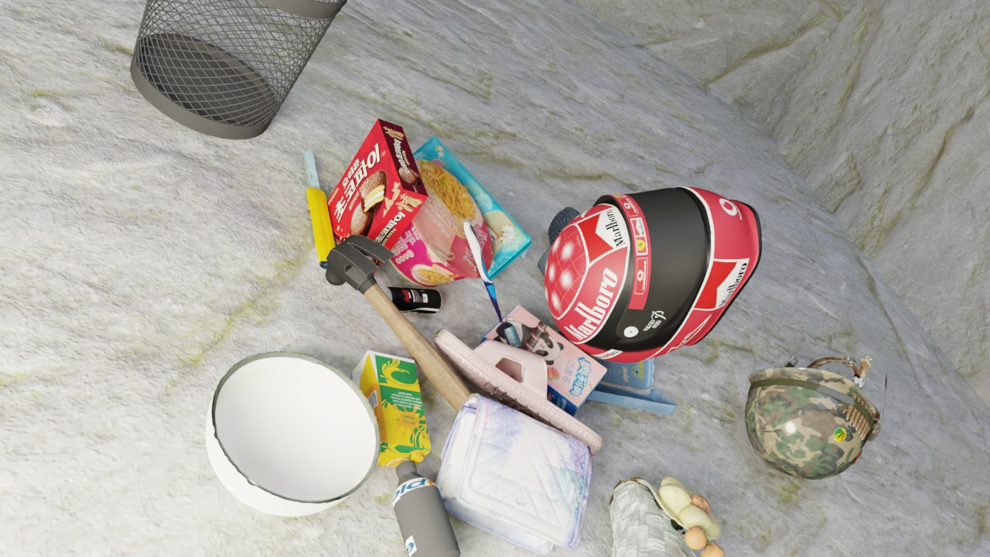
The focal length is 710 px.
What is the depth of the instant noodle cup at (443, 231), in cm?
96.1
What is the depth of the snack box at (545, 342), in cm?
94.1
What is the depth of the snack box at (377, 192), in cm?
89.3
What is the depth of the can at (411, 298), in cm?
90.2
